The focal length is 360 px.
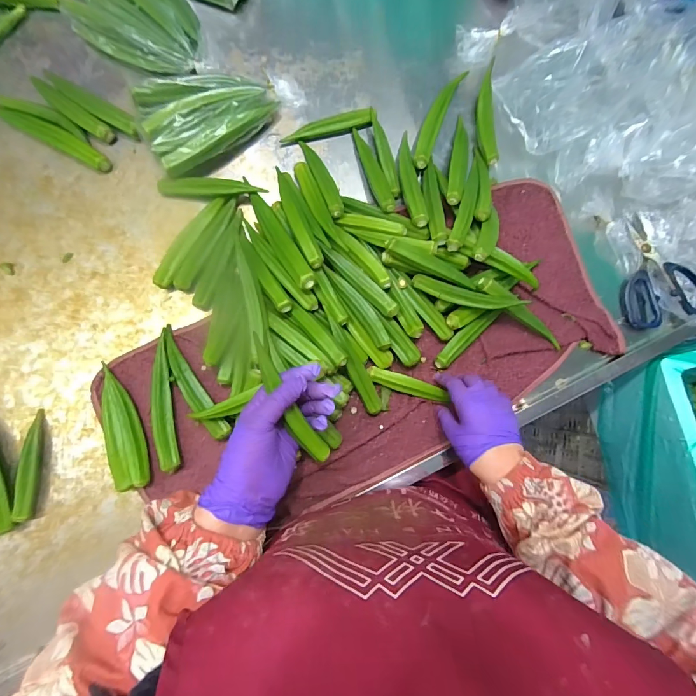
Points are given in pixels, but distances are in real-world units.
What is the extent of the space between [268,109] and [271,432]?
0.416 m

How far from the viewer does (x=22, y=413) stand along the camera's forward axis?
0.433 metres

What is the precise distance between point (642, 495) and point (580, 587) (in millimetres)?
387

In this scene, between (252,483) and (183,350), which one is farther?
(183,350)

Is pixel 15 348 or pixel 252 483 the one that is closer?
pixel 252 483

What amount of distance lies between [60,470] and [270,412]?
30.9 centimetres

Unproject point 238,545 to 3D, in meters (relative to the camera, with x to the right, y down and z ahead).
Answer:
(-0.086, 0.156, 0.287)

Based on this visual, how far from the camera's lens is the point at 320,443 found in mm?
354

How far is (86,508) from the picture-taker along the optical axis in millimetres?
421

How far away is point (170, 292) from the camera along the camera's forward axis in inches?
18.29

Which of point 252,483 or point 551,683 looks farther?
point 252,483

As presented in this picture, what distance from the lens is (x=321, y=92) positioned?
1.644 ft

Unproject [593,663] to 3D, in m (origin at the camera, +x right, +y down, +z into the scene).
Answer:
(0.118, 0.151, 0.175)

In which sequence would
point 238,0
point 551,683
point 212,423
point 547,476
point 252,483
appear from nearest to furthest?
point 551,683 < point 252,483 < point 547,476 < point 212,423 < point 238,0

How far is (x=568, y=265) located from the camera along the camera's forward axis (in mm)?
498

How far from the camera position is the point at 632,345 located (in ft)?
1.579

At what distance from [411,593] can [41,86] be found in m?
0.695

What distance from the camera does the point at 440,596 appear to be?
0.200 metres

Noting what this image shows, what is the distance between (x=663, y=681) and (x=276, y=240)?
1.528 feet

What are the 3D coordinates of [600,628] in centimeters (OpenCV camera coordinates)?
(13.8, 15.3, 19.8)

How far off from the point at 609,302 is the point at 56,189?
75.4cm

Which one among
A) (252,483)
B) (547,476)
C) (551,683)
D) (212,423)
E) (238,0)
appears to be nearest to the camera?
(551,683)

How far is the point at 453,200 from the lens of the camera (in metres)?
0.458
